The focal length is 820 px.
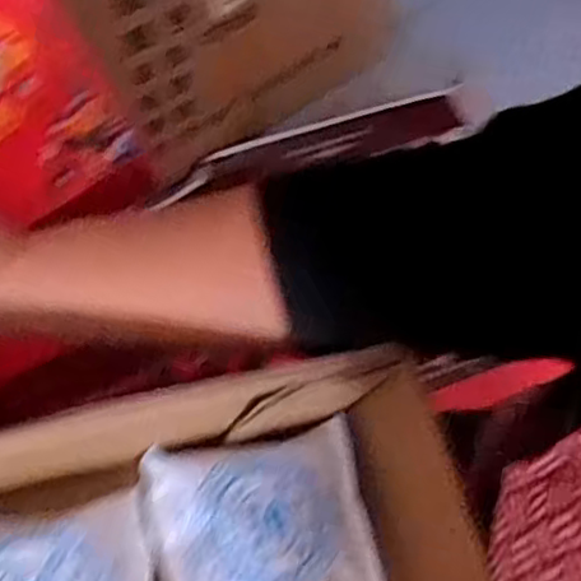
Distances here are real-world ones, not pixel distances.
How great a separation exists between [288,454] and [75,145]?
0.20 metres

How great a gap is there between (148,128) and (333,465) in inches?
22.80

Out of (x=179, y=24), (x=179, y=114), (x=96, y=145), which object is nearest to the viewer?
(x=96, y=145)

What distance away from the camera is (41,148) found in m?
0.44

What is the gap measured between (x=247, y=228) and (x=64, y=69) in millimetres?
178

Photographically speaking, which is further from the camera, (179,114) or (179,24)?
(179,114)

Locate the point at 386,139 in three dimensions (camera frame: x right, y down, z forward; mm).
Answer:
(120, -191, 1041)

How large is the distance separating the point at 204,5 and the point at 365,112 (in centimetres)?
31.3

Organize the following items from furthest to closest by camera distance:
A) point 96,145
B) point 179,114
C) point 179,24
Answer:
point 179,114
point 179,24
point 96,145

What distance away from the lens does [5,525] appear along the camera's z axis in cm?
34.2

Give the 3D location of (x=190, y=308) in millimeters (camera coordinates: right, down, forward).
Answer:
(-43, 8, 351)

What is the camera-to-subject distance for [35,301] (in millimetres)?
347

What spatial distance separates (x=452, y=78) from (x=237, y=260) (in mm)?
822

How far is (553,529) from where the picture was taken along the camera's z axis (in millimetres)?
214

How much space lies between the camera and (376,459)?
1.366 ft

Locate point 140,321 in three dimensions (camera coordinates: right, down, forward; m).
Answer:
(-0.065, 0.013, 0.354)

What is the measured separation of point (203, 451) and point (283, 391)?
0.06 m

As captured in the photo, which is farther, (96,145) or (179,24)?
(179,24)

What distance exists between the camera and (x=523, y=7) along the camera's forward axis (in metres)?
1.16

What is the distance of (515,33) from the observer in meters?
1.13

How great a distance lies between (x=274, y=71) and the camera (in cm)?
95.8

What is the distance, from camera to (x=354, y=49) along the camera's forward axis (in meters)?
1.00
